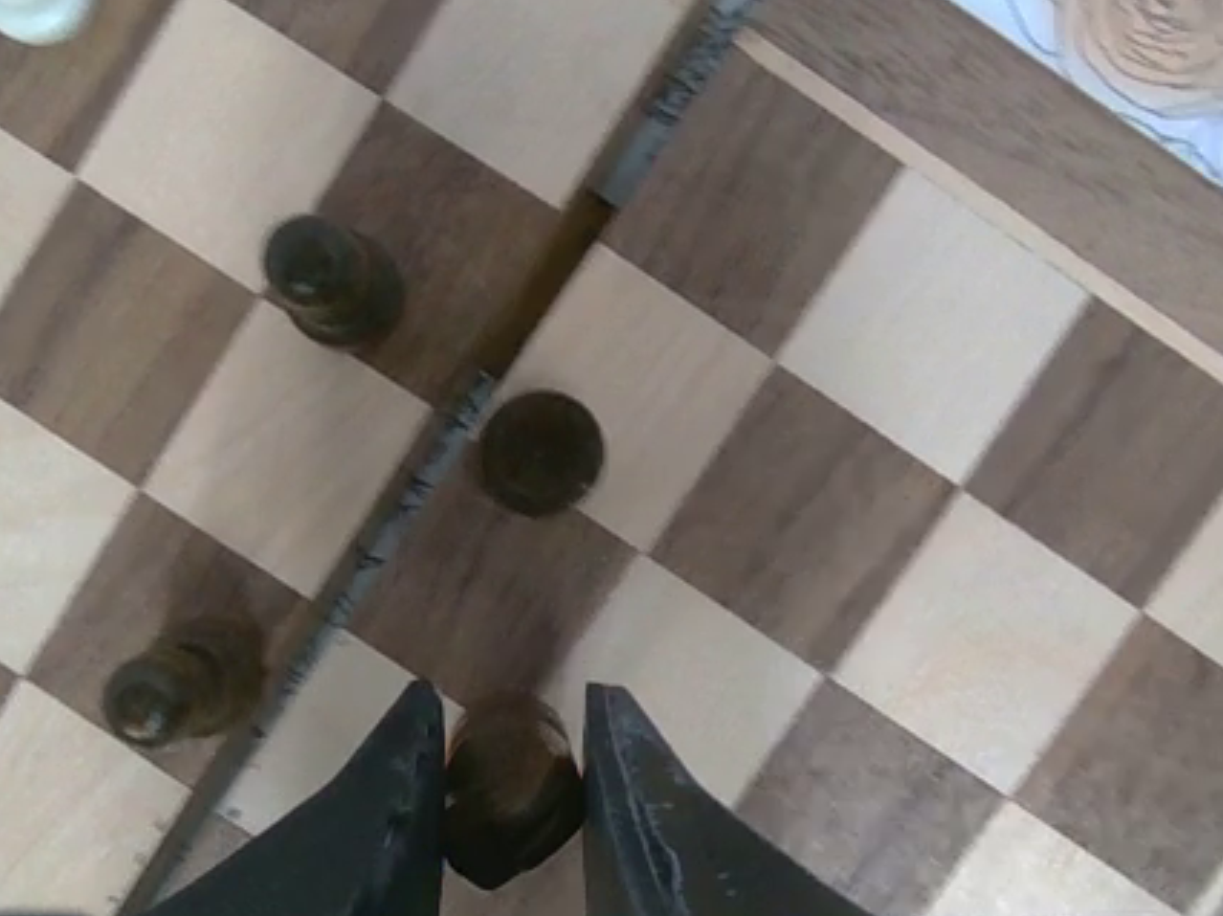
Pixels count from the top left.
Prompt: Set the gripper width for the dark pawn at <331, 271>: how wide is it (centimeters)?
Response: 1.3 centimeters

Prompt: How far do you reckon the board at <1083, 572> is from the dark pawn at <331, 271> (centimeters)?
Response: 10.5 centimeters

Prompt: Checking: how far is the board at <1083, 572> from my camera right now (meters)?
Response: 0.165 meters

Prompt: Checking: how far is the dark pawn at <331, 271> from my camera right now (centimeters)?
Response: 13.9 centimeters

